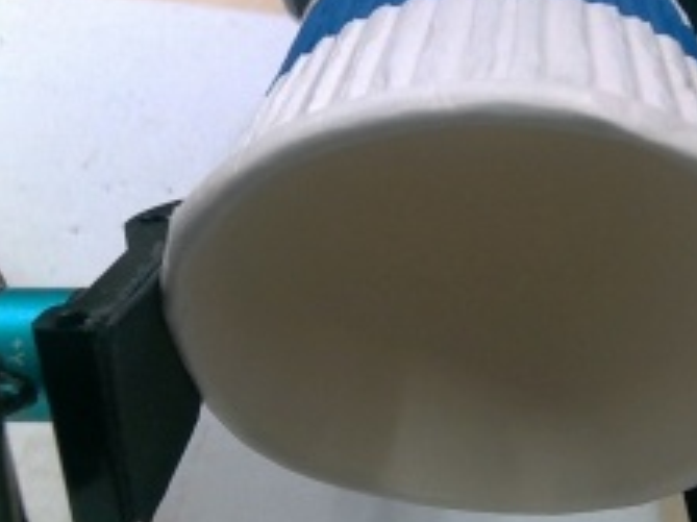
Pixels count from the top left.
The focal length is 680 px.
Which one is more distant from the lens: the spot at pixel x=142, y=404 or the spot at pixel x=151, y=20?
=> the spot at pixel x=151, y=20
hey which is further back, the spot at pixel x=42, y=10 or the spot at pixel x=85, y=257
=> the spot at pixel x=42, y=10
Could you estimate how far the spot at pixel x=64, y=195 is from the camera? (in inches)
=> 11.8 inches
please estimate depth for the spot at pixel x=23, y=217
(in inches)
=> 11.4 inches
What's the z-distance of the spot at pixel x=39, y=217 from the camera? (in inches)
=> 11.4 inches
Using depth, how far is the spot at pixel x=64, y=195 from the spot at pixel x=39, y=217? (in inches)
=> 0.6 inches
